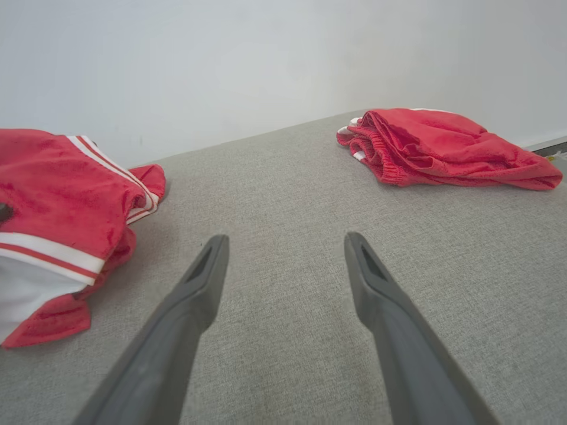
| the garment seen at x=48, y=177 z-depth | 20.9 centimetres |
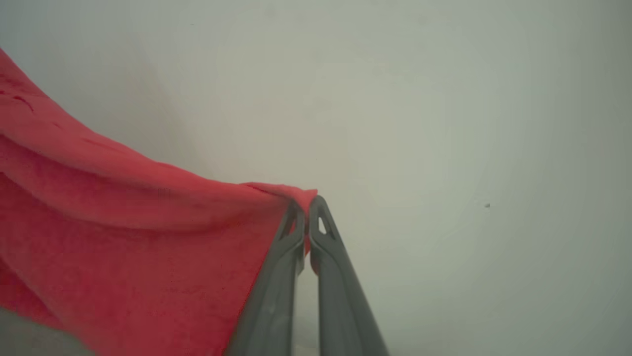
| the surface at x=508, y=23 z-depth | 27.0 centimetres |
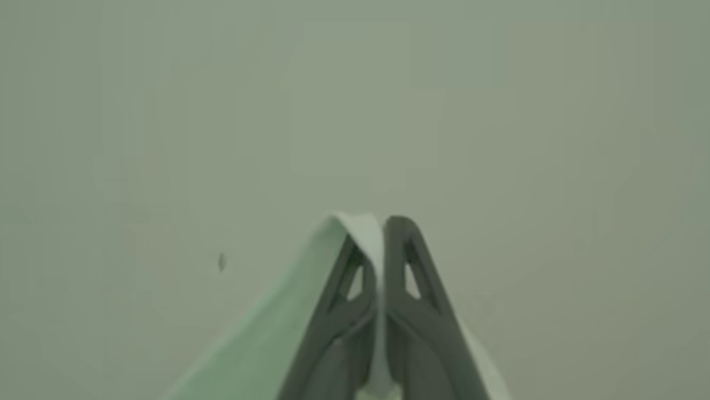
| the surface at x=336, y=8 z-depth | 29.4 centimetres |
